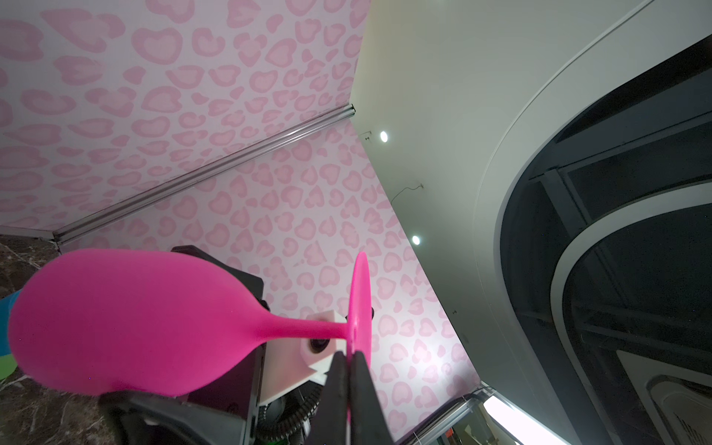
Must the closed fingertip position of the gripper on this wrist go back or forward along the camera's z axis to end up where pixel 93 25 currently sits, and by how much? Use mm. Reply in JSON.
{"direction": "forward", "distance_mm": 251}

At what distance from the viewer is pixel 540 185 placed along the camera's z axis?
6.969 ft

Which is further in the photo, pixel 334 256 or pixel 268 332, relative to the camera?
pixel 334 256

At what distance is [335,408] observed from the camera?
0.218 feet

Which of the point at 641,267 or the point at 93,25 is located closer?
the point at 93,25

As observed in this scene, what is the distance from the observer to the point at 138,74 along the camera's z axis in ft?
1.427

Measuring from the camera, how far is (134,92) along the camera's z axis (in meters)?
0.459

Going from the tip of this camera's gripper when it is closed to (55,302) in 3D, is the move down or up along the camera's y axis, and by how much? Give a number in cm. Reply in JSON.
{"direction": "up", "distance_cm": 2.2}

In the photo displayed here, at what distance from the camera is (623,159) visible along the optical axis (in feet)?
5.254

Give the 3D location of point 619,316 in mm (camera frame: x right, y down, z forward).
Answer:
(1962, 628, 1779)

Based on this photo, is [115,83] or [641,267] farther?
[641,267]

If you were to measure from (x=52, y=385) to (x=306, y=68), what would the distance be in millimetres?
689

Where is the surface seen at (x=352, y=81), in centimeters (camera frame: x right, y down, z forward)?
(2.0, -41.9, 78.7)

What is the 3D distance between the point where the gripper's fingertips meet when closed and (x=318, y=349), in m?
0.103

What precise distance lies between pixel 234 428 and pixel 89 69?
1.750 feet

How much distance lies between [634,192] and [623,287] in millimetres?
639

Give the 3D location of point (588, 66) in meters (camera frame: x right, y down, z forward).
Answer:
(1.098, -0.659, 1.124)

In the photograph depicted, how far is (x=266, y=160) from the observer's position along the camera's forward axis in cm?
85.0

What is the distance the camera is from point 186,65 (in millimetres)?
468

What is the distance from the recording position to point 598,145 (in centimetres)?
158.3

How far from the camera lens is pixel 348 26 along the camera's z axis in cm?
58.5

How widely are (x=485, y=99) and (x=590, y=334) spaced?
181.5 cm

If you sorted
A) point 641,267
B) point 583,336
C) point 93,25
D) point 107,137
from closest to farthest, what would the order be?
point 93,25 < point 107,137 < point 641,267 < point 583,336

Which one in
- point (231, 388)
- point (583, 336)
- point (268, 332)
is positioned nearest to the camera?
point (268, 332)

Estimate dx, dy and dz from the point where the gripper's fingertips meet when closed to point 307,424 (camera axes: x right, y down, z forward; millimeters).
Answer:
(-39, 146, 166)

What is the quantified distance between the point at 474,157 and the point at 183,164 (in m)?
1.878

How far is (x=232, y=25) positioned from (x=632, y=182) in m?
2.382
